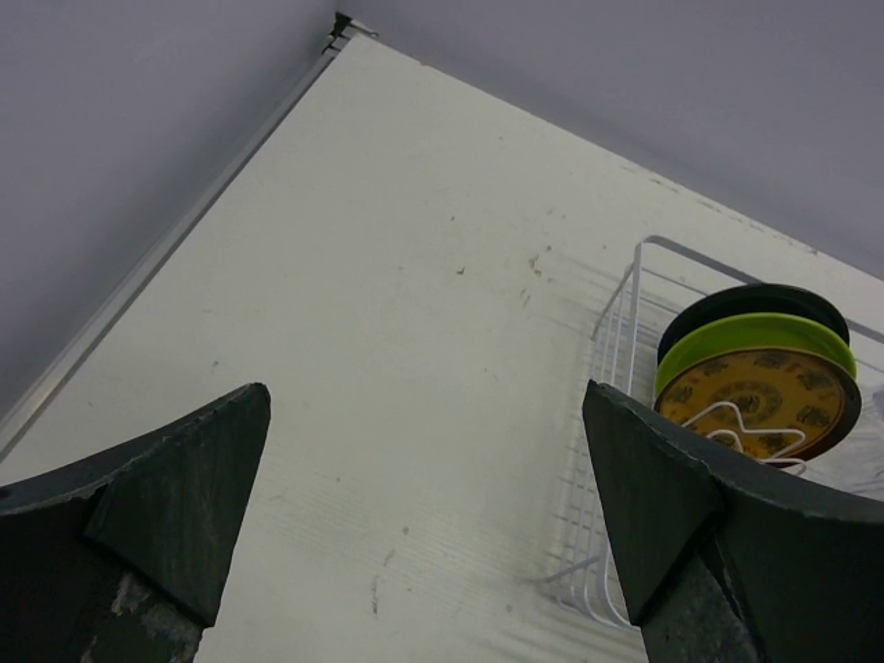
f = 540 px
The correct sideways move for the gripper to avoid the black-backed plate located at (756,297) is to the left.
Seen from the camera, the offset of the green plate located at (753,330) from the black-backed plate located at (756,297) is 1.1 centimetres to the left, 2.6 centimetres down and 1.5 centimetres back.
